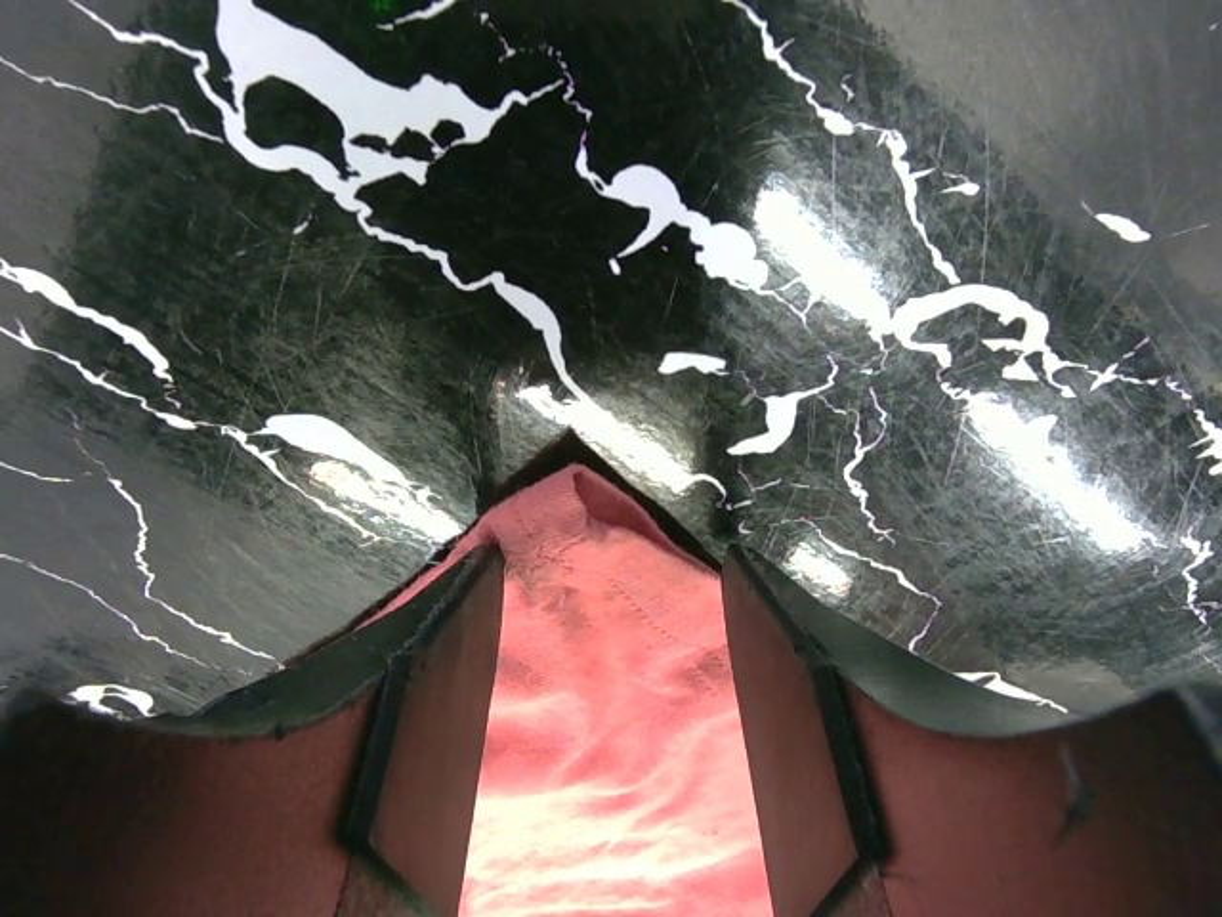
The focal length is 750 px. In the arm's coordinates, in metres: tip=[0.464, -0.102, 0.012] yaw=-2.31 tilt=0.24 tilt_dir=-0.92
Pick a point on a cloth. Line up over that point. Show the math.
Cloth: at (613, 803)
Going straight down, the gripper lands at: (609, 556)
Error right in the image ≈ -0.001 m
Error up in the image ≈ -0.096 m
Image right, in the arm's axes = (cos(yaw), sin(yaw)) = (cos(-2.31), sin(-2.31)) = (-0.674, -0.739)
Image up, in the arm's axes = (-sin(yaw), cos(yaw)) = (0.739, -0.674)
Move = error right × image right + error up × image up = -0.001 × (-0.674, -0.739) + (-0.096) × (0.739, -0.674) = (-0.070, 0.065) m
Goal = tip + move = (0.464, -0.102) + (-0.070, 0.065) = (0.394, -0.037) m
Distance to move = √((-0.070)² + 0.065²) = 0.096 m
Lined up to begin with (within 0.02 m)? 0.096 ≥ 0.02, so no
